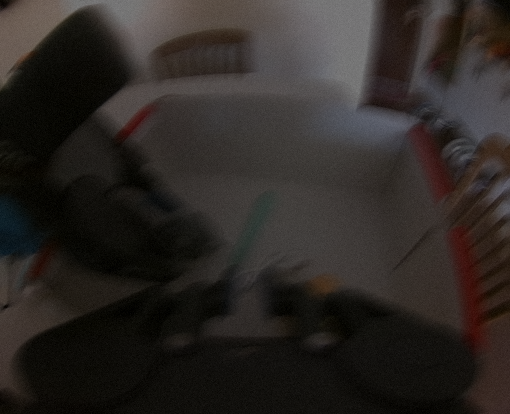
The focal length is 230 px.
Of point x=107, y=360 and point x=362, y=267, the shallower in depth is point x=107, y=360.
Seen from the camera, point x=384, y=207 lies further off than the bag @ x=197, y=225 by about 4 cm.
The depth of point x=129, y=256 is 10 cm.
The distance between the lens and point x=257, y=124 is 23 cm.
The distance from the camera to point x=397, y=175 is 22 cm.
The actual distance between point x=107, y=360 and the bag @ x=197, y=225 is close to 17 cm.
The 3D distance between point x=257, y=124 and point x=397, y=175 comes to 16 cm.
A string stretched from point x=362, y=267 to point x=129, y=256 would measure 20 cm.
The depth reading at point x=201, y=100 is 21 cm.
